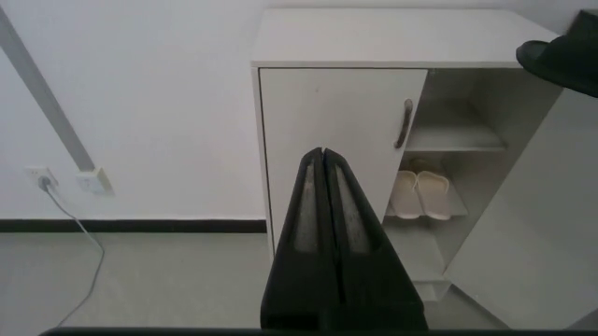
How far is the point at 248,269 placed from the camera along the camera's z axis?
3.081 feet

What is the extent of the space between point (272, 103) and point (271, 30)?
0.431 feet

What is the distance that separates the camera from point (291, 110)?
423 millimetres

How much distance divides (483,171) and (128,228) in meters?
1.037

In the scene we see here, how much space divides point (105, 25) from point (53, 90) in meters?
0.219

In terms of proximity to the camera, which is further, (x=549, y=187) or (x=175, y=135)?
(x=175, y=135)

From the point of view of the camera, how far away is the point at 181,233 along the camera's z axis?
40.40 inches

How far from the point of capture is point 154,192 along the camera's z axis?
905 millimetres

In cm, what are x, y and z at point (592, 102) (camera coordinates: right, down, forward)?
(40.4, -9.6, 41.4)

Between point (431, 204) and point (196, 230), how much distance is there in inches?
28.55

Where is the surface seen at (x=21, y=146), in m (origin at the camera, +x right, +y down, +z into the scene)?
(-0.718, -0.068, 0.791)

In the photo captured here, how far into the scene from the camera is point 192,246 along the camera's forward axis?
0.992m

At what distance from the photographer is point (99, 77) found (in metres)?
0.666

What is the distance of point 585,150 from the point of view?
445 millimetres

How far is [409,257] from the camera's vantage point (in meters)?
0.827

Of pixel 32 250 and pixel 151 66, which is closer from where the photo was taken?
pixel 151 66

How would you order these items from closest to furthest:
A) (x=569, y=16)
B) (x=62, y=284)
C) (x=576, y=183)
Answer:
1. (x=576, y=183)
2. (x=569, y=16)
3. (x=62, y=284)

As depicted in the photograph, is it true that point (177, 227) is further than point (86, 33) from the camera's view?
Yes

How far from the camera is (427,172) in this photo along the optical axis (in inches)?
29.06

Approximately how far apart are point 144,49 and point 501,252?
2.773 feet

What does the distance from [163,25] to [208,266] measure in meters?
0.677

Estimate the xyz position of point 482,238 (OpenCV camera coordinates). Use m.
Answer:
(0.391, 0.140, 0.641)

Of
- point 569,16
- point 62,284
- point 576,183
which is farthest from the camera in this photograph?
point 62,284
